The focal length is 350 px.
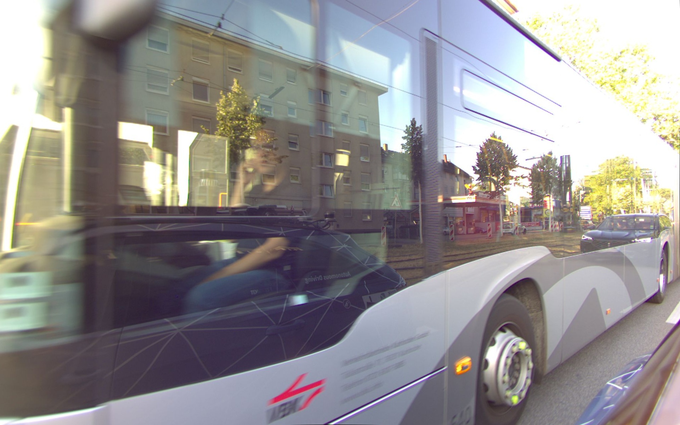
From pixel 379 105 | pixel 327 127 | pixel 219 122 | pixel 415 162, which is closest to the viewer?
pixel 219 122

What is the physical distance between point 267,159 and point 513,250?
394 cm

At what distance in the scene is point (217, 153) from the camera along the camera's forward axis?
1.01 metres

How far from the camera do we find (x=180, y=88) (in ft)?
3.45

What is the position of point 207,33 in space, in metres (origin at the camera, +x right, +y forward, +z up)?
(-0.41, 1.12, 0.53)

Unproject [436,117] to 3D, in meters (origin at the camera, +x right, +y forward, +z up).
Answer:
(0.51, 1.77, 0.44)

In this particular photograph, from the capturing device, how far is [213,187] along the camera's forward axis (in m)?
1.11

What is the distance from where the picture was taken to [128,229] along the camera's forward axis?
1.77 m

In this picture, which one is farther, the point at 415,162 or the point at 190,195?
the point at 415,162

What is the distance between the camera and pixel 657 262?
17.2ft

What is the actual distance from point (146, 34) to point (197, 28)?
0.15 m

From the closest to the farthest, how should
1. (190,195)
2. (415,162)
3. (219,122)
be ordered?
(219,122), (190,195), (415,162)

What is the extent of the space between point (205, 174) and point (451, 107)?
1.30 m

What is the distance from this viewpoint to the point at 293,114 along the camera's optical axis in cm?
128

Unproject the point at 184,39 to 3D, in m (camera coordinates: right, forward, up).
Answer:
(-0.46, 1.07, 0.49)

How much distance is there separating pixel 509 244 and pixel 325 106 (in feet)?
12.6

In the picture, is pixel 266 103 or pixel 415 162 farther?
pixel 415 162

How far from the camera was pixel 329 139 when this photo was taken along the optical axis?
49.1 inches

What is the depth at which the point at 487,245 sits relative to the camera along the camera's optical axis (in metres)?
5.30

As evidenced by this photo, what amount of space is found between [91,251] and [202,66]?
8.09 feet

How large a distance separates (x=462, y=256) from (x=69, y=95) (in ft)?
16.9

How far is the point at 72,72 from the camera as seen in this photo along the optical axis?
5.69 ft

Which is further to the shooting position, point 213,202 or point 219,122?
point 213,202
